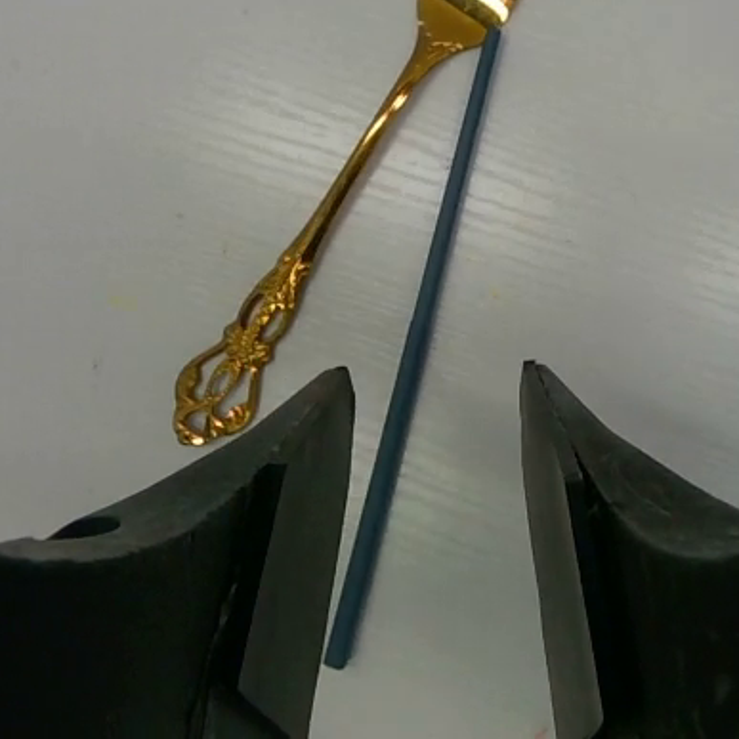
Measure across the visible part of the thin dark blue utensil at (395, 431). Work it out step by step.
True size ≈ 18.5 cm
Edges: (335, 666), (498, 32)
Size in pixels = √((498 − 335)² + (666 − 32)²) = 655 px
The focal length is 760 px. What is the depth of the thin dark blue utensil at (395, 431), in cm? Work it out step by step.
Distance from the camera = focal length × true size / size in pixels = 760 × 18.5 / 655 = 21.5 cm
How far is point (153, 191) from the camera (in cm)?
22.7
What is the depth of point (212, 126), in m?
0.225
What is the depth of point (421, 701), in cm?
21.2
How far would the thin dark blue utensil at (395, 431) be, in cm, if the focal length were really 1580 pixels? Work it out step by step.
Distance from the camera = focal length × true size / size in pixels = 1580 × 18.5 / 655 = 44.6 cm
